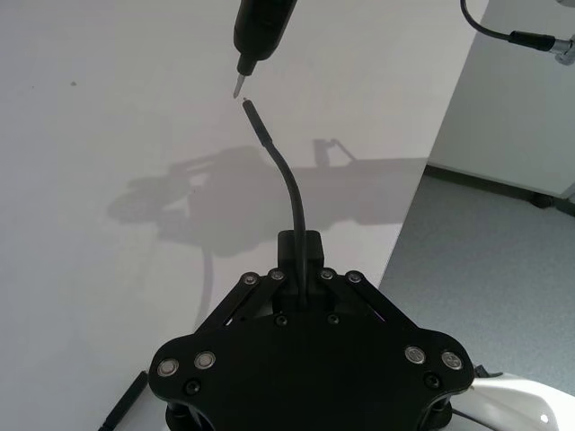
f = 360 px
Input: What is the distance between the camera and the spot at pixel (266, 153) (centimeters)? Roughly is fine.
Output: About 35 cm.
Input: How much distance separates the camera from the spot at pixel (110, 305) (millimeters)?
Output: About 236 mm.
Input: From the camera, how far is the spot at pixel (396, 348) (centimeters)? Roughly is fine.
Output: About 11 cm.
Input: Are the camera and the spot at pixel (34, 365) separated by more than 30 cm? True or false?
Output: False.
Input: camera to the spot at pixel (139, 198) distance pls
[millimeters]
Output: About 286 mm.
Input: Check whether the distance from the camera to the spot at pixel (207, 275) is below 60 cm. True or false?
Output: True.
